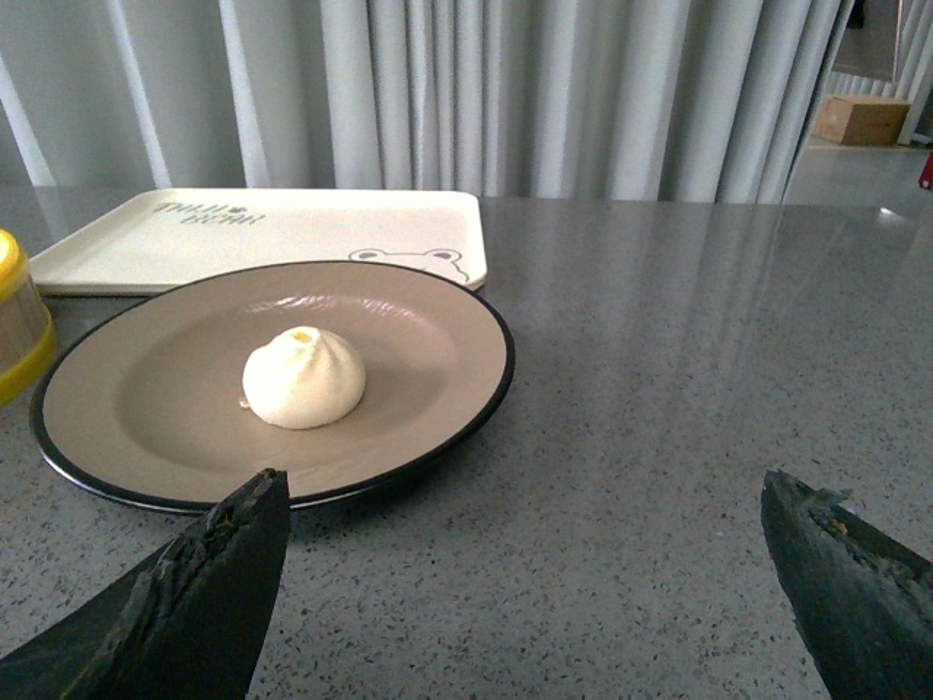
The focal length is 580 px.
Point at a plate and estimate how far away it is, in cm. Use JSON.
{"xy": [147, 395], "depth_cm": 28.7}
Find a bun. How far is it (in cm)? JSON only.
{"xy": [303, 376], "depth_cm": 26.5}
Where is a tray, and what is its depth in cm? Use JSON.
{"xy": [264, 235], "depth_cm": 58.5}
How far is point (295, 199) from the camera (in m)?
0.678
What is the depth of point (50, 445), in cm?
22.3
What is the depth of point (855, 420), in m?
0.326
